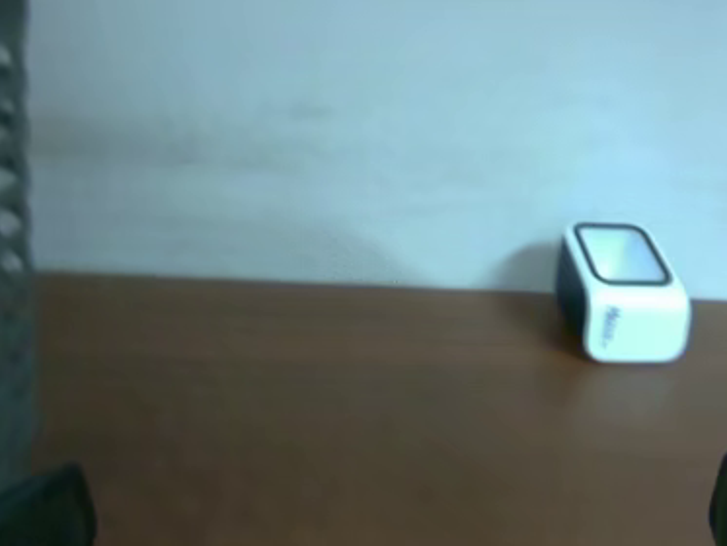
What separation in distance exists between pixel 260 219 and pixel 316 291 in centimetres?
9.1

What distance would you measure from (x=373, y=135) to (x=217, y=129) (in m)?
0.146

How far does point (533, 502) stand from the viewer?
0.373m

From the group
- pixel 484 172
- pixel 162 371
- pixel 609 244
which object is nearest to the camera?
pixel 162 371

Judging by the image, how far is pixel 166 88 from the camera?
588mm

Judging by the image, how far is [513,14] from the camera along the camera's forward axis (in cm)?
55.4

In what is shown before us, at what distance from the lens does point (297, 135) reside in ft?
1.971

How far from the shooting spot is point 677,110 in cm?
58.2

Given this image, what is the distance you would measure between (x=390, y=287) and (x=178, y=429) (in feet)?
0.915

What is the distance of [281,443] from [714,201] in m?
0.490

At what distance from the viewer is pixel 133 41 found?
1.879 ft

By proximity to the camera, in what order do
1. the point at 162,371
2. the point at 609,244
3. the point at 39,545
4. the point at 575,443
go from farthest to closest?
1. the point at 609,244
2. the point at 162,371
3. the point at 575,443
4. the point at 39,545

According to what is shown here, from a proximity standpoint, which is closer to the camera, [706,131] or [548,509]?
[548,509]

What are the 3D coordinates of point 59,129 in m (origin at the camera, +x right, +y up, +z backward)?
(-0.281, 0.134, -0.605)

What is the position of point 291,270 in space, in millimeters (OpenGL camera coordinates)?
(-72, 3, -653)

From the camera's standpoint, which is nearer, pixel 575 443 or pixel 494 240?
pixel 575 443

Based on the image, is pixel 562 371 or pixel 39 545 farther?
pixel 562 371

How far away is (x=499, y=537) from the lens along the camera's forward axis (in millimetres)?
347

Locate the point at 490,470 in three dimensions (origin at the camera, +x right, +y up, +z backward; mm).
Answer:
(81, -125, -397)

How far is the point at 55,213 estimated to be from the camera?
637 mm

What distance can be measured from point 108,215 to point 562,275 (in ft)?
1.455

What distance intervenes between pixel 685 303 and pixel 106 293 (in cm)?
51.2

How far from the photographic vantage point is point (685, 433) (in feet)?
1.434
